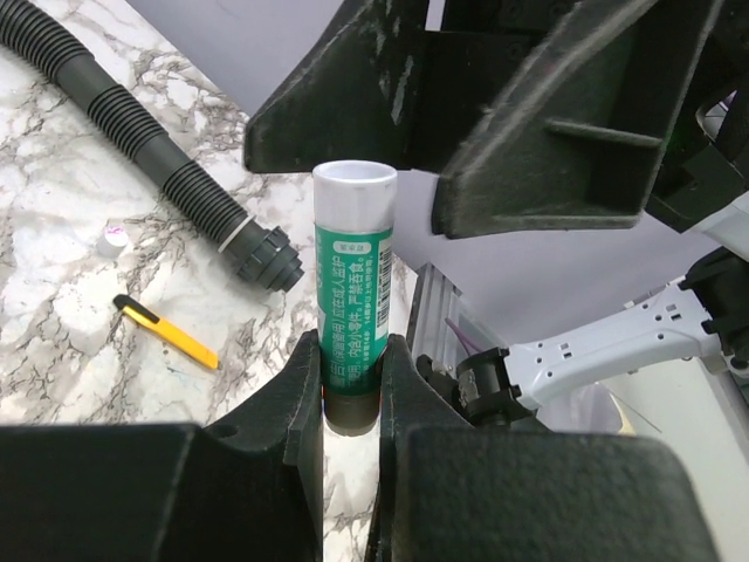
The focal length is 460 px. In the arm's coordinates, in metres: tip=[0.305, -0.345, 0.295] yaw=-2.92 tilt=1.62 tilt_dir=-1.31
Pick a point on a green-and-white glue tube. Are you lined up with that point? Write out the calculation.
Green-and-white glue tube: at (355, 190)
Spot straight below the gripper: (357, 344)
Offset right in the image ≈ -0.040 m
Offset up in the image ≈ -0.005 m, ignoring height (the point only appears above the landing spot because of the viewpoint)
Image right, in the arm's axes = (cos(yaw), sin(yaw)) = (cos(-2.92), sin(-2.92)) = (-0.976, -0.220)
Image up, in the arm's axes = (-sin(yaw), cos(yaw)) = (0.220, -0.976)
Move = offset right × image right + offset up × image up = -0.040 × (-0.976, -0.220) + (-0.005) × (0.220, -0.976) = (0.038, 0.014) m
Goal = tip + move = (0.305, -0.345) + (0.038, 0.014) = (0.343, -0.331) m
Length of the move = √(0.038² + 0.014²) = 0.040 m
Lined up (within 0.02 m)? 0.040 ≥ 0.02, so no
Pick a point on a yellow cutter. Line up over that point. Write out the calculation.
Yellow cutter: at (125, 303)
Spot straight below the gripper: (357, 344)
Offset right in the image ≈ -0.041 m
Offset up in the image ≈ 0.168 m
Image right, in the arm's axes = (cos(yaw), sin(yaw)) = (cos(-2.92), sin(-2.92)) = (-0.976, -0.220)
Image up, in the arm's axes = (-sin(yaw), cos(yaw)) = (0.220, -0.976)
Move = offset right × image right + offset up × image up = -0.041 × (-0.976, -0.220) + 0.168 × (0.220, -0.976) = (0.077, -0.155) m
Goal = tip + move = (0.305, -0.345) + (0.077, -0.155) = (0.382, -0.500) m
Length of the move = √(0.077² + (-0.155)²) = 0.173 m
Lined up to begin with (within 0.02 m)? 0.173 ≥ 0.02, so no
